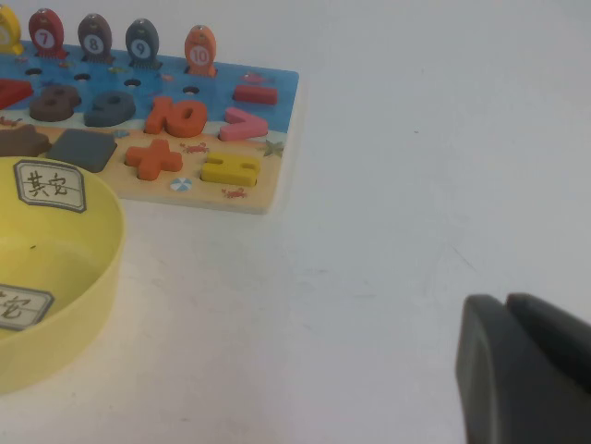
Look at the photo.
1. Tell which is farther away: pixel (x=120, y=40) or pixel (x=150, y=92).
Pixel (x=120, y=40)
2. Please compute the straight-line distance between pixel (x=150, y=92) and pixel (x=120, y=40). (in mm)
Roughly 121 mm
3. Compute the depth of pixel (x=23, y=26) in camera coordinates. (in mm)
Roughly 517 mm
